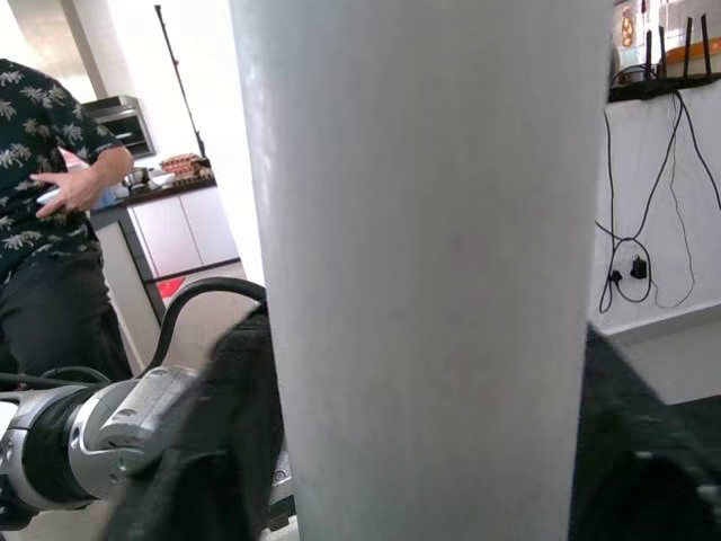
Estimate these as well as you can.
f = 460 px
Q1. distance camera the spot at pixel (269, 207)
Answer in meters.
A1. About 0.057 m.

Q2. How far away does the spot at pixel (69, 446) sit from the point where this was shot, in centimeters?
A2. About 23.0 cm.

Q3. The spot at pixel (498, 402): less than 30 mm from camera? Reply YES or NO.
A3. NO.

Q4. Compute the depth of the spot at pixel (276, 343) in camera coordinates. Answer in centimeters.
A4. About 6.2 cm.

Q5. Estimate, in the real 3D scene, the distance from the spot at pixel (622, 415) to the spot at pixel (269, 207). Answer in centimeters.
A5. About 5.4 cm.

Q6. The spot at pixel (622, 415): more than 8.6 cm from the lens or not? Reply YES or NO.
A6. NO.

